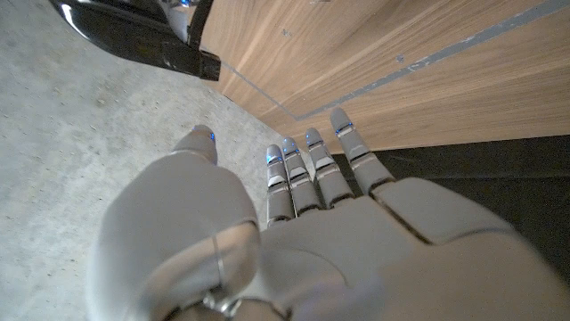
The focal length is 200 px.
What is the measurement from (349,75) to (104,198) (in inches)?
33.29

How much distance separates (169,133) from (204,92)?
0.21 meters

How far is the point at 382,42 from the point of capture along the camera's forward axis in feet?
1.18

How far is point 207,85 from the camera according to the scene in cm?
83.7

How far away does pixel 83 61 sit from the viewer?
66.7cm

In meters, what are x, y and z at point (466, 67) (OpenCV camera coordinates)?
(0.311, -0.151, 0.332)

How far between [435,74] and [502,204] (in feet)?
0.92

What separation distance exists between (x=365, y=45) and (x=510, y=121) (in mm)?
313

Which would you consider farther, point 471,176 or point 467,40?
point 471,176

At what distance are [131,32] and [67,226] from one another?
830mm

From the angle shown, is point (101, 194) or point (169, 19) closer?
point (169, 19)

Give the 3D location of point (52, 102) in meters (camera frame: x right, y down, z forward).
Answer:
(-0.729, -0.185, 0.635)

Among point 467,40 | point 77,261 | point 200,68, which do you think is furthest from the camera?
point 77,261

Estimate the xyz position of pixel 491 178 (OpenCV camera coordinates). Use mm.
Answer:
(458, 26, 431)

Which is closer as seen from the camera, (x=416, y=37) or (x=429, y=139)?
(x=416, y=37)

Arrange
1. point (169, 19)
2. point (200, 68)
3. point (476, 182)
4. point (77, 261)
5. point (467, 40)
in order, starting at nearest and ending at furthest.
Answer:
point (169, 19), point (200, 68), point (467, 40), point (476, 182), point (77, 261)

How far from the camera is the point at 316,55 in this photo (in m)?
0.45

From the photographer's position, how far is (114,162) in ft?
2.27

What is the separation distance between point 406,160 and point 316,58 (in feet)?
1.34

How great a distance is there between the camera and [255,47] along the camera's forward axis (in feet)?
1.70

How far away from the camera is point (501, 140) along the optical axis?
0.44m

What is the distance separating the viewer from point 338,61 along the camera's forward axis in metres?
0.44

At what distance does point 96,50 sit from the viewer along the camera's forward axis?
2.233 feet
